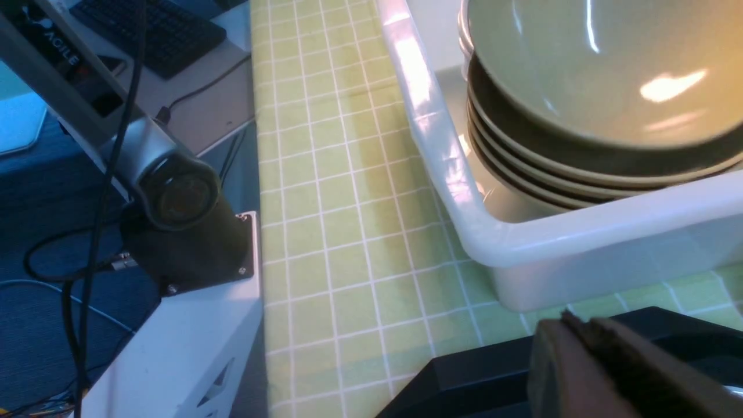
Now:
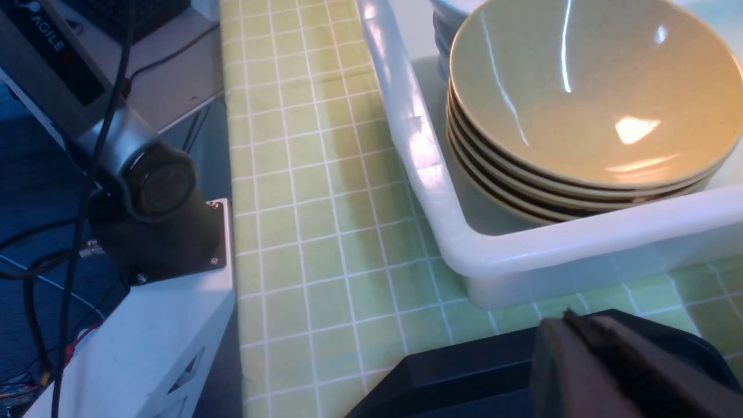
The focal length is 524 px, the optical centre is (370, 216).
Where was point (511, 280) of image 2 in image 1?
[540, 276]
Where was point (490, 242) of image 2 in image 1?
[512, 229]
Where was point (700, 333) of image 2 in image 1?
out of view
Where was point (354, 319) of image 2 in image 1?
[381, 324]
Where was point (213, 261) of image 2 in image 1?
[241, 271]
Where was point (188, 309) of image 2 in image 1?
[217, 318]
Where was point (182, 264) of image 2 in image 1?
[211, 274]
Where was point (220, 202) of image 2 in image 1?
[249, 214]
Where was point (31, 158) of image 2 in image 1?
[83, 195]
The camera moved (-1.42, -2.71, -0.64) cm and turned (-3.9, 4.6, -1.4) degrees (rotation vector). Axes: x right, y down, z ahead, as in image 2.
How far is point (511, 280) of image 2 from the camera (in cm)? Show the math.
In image 1: (540, 276)
Lens distortion: small
With the camera's turn undone = (540, 276) rotated by (3.9, -4.6, 1.4) degrees = (493, 243)
Shift in y = 243 - 280 = -37 px
Pixels from centre = 243 - 216 = 27 px
Depth = (focal length * move down - pixels from centre * move ahead) / shift = (524 * (-2.71) - 27 * (-0.64)) / (-37) = (-1420.04 - (-17.28)) / (-37) = -1402.76 / (-37) = 37.9 cm
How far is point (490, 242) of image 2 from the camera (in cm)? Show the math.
In image 1: (512, 229)
Lens distortion: small
With the camera's turn undone = (512, 229) rotated by (3.9, -4.6, 1.4) degrees = (468, 196)
Shift in y = 196 - 242 = -46 px
Pixels from centre = 196 - 216 = -20 px
Depth = (focal length * move down - pixels from centre * move ahead) / shift = (524 * (-2.71) - (-20) * (-0.64)) / (-46) = (-1420.04 - 12.8) / (-46) = -1432.84 / (-46) = 31.1 cm
